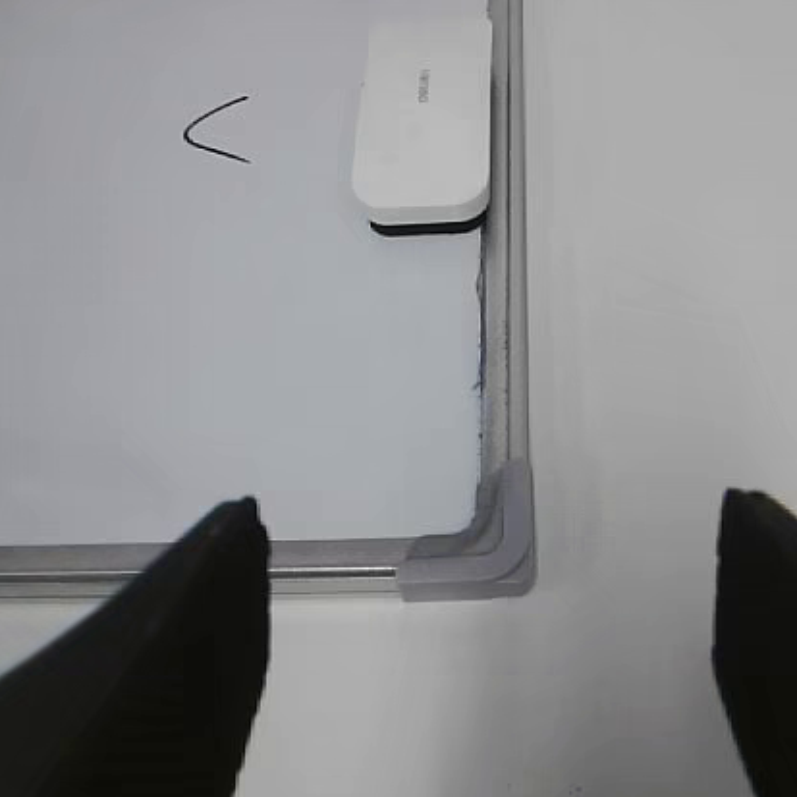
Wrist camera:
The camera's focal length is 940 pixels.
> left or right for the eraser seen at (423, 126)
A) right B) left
B
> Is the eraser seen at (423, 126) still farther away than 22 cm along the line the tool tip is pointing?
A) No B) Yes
B
